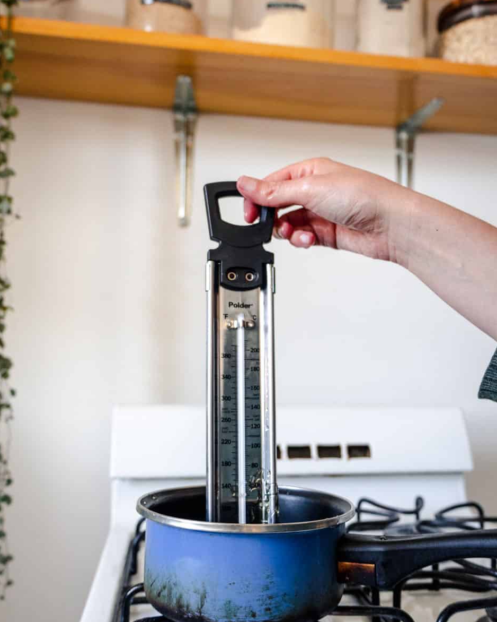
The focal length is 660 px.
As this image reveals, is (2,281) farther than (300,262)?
No

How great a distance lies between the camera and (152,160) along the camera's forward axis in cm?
129

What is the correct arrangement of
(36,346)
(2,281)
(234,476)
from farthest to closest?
(36,346) → (2,281) → (234,476)

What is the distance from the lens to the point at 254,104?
4.15ft

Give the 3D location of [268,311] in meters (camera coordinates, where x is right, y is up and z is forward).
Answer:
(0.02, 0.00, 0.54)

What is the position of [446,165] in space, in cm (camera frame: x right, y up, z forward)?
(42, 30, 139)

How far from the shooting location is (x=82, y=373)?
48.6 inches

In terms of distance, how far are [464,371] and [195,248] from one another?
0.61 m

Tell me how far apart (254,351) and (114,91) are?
85 centimetres

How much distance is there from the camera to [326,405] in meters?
1.26

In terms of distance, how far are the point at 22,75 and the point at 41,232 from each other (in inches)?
10.7

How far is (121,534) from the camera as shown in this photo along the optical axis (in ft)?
2.92

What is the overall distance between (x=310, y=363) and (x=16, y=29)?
76 cm

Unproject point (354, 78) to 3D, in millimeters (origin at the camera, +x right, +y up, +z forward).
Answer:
(181, 395, 1139)

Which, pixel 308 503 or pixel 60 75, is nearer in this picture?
pixel 308 503

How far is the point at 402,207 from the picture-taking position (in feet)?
2.12

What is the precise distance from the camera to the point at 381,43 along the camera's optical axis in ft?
3.78

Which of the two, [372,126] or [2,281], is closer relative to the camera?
[2,281]

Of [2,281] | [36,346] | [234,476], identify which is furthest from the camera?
[36,346]

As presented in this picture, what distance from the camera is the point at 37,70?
1146mm

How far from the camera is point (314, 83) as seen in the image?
45.7 inches

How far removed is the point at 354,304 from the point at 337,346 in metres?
0.09

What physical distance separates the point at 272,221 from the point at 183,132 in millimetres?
782
